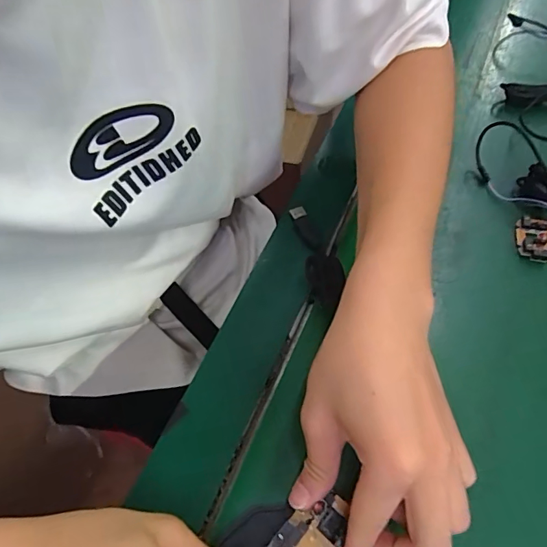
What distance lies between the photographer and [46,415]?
1.12 meters

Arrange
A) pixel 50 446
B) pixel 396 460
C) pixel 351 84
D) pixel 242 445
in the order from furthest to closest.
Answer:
pixel 50 446 > pixel 351 84 > pixel 242 445 > pixel 396 460

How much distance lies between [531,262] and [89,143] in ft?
1.12

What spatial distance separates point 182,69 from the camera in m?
0.26

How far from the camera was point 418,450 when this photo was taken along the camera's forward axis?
0.20 m

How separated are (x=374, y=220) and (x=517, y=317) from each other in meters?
0.20

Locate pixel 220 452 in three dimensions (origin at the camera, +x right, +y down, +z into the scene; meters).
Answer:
(-0.035, 0.120, 0.291)

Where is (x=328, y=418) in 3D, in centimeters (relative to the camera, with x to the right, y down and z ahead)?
(3.0, 8.0, 23.7)

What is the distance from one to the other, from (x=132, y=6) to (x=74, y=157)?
0.08m

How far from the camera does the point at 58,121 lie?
0.767 feet

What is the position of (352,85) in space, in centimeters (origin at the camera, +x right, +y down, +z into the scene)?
(5.9, -13.6, 33.5)

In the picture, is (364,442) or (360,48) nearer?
(364,442)

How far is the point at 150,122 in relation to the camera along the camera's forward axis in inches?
10.24

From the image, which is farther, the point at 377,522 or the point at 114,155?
the point at 114,155

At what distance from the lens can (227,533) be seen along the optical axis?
0.26m

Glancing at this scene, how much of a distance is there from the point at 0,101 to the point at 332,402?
8.20 inches

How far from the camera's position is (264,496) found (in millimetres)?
277

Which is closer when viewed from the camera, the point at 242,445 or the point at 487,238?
the point at 242,445

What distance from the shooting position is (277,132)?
415mm

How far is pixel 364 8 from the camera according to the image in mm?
298

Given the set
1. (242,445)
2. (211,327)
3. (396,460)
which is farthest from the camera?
(211,327)

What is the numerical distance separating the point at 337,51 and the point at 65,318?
0.28 metres

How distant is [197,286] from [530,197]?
0.33m
